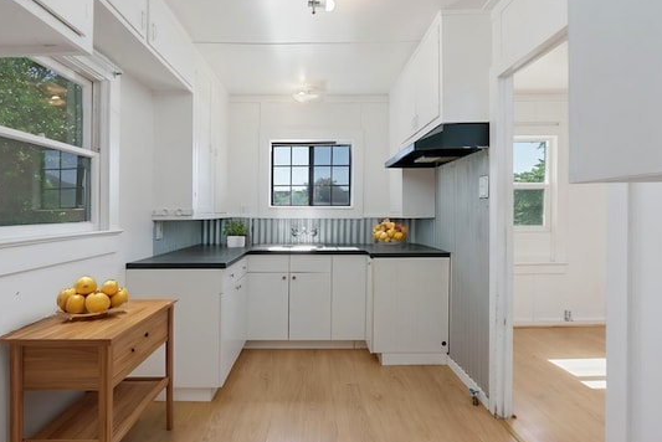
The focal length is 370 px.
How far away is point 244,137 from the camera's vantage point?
154 inches

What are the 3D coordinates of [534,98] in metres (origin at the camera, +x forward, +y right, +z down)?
(4.17, 2.21, -1.34)

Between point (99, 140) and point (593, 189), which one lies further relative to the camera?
point (593, 189)

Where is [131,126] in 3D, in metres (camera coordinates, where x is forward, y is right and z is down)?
(2.44, -1.35, -0.64)

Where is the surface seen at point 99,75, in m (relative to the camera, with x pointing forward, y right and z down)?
(2.01, -1.30, -0.82)

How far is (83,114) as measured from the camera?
201 cm

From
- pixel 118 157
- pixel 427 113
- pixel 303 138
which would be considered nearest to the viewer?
pixel 118 157

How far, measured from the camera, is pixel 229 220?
13.1 ft

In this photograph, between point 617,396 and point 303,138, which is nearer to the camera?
point 617,396

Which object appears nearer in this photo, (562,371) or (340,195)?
(562,371)

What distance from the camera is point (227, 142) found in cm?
387

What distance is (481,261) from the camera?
2.58 metres

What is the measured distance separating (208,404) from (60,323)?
4.07 feet

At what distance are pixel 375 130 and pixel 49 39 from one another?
3.30 m

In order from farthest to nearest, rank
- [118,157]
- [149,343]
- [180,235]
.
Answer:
[180,235] > [118,157] > [149,343]

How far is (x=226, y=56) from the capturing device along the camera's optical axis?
116 inches

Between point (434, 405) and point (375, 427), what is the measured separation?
50 cm

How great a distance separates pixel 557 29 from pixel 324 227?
107 inches

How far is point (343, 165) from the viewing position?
4.07 metres

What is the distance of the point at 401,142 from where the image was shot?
346cm

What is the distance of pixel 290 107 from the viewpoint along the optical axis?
393 centimetres

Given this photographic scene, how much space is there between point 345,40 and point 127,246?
82.6 inches

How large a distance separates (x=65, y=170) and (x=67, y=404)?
116cm
